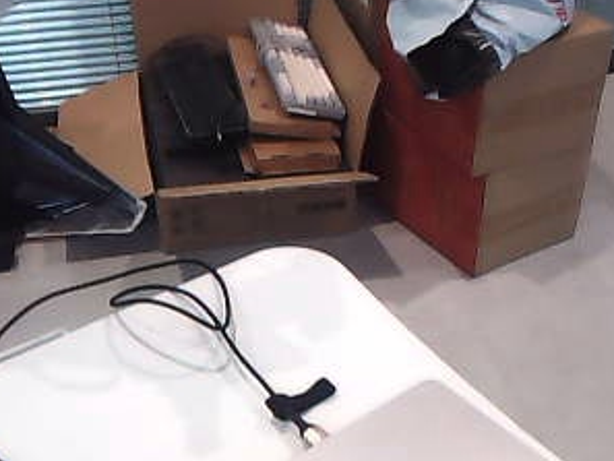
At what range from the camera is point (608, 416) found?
5.038ft

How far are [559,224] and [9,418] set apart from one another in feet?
5.07

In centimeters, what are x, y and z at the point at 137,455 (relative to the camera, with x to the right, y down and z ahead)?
(-10.1, 13.4, 55.3)

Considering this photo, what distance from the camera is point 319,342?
25.17 inches

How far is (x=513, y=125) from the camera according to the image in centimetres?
171.5

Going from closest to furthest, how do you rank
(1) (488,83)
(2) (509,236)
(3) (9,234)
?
(3) (9,234) < (1) (488,83) < (2) (509,236)

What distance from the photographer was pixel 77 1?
2.27 m

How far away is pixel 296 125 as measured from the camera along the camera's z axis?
6.503ft

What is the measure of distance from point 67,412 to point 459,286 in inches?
53.25

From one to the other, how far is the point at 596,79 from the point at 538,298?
0.42 m

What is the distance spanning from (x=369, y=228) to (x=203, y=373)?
144.7 cm

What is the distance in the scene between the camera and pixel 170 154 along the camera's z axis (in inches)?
76.32

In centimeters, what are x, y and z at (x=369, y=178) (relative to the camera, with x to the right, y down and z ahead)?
(12.3, -10.2, 187.8)

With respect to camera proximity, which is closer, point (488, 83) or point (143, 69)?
point (488, 83)

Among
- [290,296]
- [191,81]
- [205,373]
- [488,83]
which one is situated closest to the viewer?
[205,373]

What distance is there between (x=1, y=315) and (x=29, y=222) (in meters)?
1.44

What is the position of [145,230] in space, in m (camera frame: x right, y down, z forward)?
(-0.332, 0.002, 1.969)

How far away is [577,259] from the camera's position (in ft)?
6.33

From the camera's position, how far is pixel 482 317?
5.814ft

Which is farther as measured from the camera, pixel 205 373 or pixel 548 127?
pixel 548 127

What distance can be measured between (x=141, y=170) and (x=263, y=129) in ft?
0.92

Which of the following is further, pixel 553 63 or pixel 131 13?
pixel 131 13

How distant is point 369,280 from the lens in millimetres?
1873
